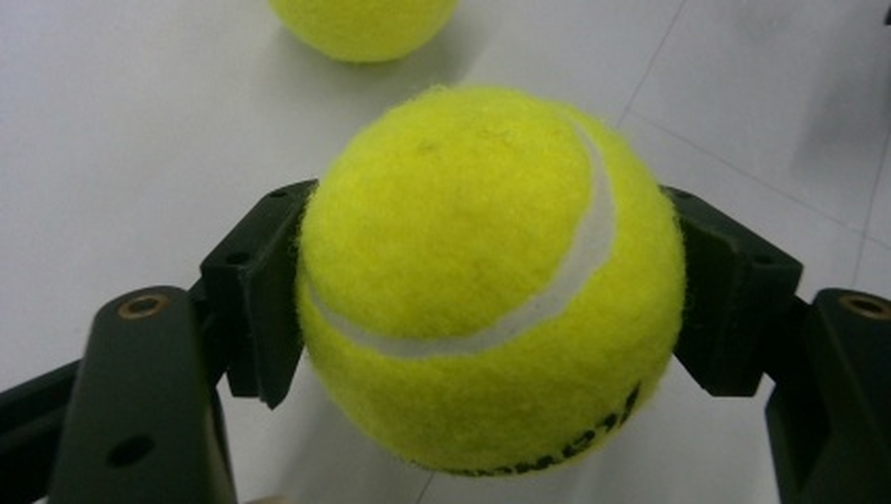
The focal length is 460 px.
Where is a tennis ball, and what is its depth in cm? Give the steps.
Location: (360, 30)
Edges: (291, 31), (438, 31)
Span in pixels = 438 - 291 = 147 px
True span ≈ 4.5 cm
Depth = focal length · true span / span in pixels = 460 · 4.5 / 147 = 14.1 cm
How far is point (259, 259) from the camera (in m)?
0.08
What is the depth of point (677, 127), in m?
0.17
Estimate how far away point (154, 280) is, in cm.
12.8
